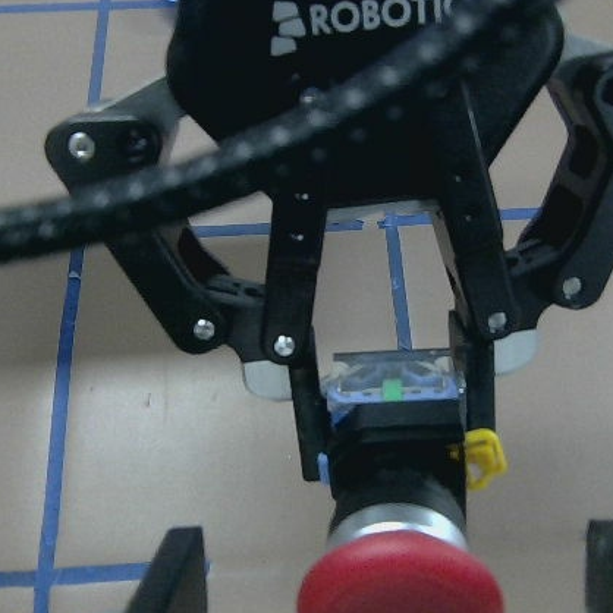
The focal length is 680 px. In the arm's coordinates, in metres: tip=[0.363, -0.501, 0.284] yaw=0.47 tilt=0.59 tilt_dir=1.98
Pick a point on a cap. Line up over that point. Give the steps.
Cap: pixel (401, 604)
Going straight down, the gripper lands at: (392, 544)
Offset right in the image ≈ -0.002 m
Offset up in the image ≈ -0.015 m
Image right, in the arm's axes = (cos(yaw), sin(yaw)) = (cos(0.47), sin(0.47)) = (0.892, 0.453)
Image up, in the arm's axes = (-sin(yaw), cos(yaw)) = (-0.453, 0.892)
Move = offset right × image right + offset up × image up = -0.002 × (0.892, 0.453) + (-0.015) × (-0.453, 0.892) = (0.005, -0.014) m
Target = tip + move = (0.363, -0.501) + (0.005, -0.014) = (0.368, -0.515) m
Length of the move = √(0.005² + (-0.014)²) = 0.015 m
Lined up already (within 0.02 m)? 0.015 < 0.02, so yes
